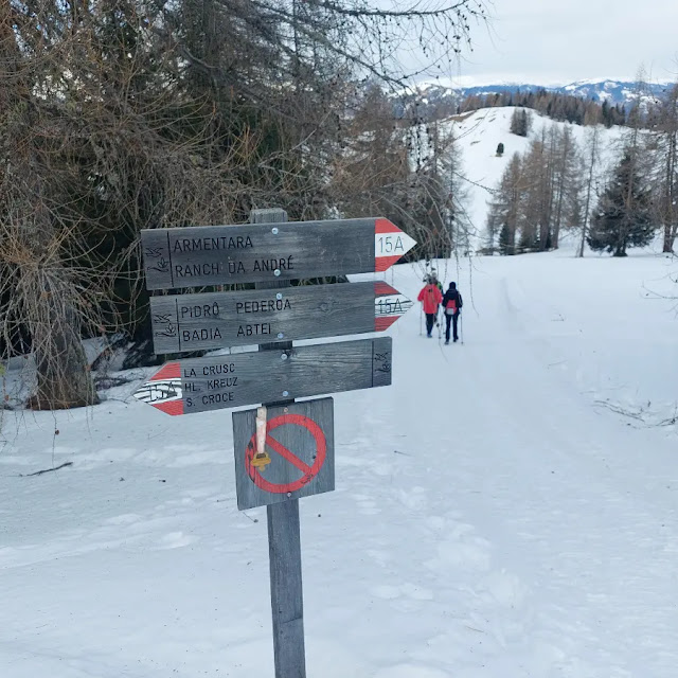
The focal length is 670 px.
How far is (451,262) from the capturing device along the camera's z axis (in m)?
24.4

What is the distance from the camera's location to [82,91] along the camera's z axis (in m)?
5.86

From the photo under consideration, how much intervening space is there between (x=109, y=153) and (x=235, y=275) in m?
4.62

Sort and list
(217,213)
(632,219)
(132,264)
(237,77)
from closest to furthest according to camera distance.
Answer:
(217,213), (237,77), (132,264), (632,219)

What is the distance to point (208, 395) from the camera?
108 inches

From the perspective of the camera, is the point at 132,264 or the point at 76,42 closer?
the point at 76,42

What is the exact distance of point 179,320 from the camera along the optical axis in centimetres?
268

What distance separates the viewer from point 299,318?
283 cm

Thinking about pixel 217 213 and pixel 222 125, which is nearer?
pixel 217 213

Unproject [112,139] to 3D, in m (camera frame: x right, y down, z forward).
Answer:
(-2.12, -1.88, 6.30)

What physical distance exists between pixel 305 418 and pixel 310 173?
4617mm

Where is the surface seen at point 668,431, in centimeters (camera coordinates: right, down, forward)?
(468, 132, 952)

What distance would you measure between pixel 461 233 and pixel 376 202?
3.48 ft

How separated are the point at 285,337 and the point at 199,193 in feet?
12.4

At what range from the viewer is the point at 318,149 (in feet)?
23.1

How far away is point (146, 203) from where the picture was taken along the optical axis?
7820 mm

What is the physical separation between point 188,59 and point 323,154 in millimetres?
1787

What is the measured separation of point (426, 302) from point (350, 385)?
479 inches

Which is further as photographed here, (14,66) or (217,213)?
(217,213)

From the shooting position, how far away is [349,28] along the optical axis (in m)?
6.95

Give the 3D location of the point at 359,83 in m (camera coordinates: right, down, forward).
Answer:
(0.21, -2.63, 6.90)

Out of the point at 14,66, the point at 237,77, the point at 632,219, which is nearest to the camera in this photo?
the point at 14,66

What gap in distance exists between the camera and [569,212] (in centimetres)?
5725
